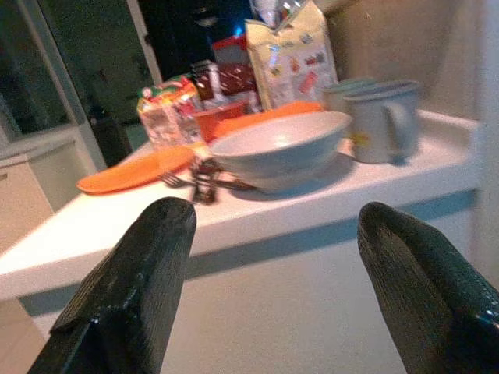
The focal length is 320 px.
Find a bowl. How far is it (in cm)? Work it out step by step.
Position in the image: (274, 155)
Opposite edges: (231, 171), (343, 131)
Size in the image = √((343 - 231)² + (171 - 131)²) = 119 px
Actual size ≈ 12.1 cm
Depth = focal length · actual size / size in the image = 320 · 12.1 / 119 = 32.5 cm
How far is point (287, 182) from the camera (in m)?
0.34
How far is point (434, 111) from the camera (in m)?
0.37
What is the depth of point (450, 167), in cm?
31.9
